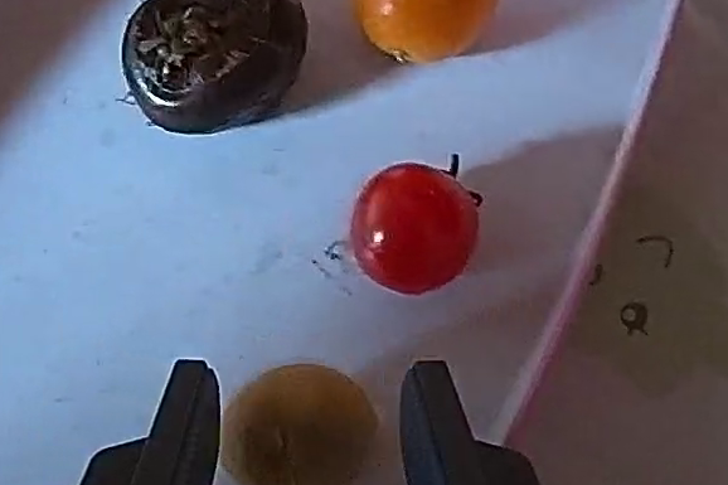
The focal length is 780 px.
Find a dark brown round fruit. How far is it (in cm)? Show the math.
Position in the image: (216, 48)
Endpoints: (121, 46), (306, 46)
Size in the image = 306 - 121 = 185 px
True size ≈ 4.4 cm
Depth = focal length × true size / size in the image = 780 × 4.4 / 185 = 18.6 cm
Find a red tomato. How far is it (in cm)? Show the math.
Position in the image: (415, 228)
Endpoints: (408, 295), (420, 163)
Size in the image = √((420 - 408)² + (295 - 163)²) = 133 px
True size ≈ 2.6 cm
Depth = focal length × true size / size in the image = 780 × 2.6 / 133 = 15.2 cm
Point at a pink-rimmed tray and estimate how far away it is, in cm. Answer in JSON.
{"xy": [514, 200], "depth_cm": 17.1}
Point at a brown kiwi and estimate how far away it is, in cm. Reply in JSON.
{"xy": [301, 432], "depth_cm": 13.4}
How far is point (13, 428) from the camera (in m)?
0.155
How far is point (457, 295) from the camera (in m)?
0.162
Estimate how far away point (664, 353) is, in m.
0.152
